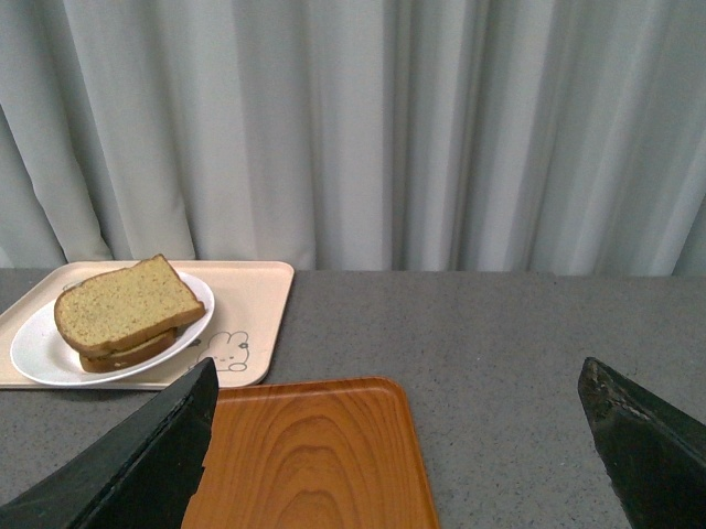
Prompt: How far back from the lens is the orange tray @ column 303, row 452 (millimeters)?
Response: 408 mm

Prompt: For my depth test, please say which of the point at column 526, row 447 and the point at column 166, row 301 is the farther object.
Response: The point at column 166, row 301

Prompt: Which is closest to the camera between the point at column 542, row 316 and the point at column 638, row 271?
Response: The point at column 542, row 316

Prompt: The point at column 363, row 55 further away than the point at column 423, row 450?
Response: Yes

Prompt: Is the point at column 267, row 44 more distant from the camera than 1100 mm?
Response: No

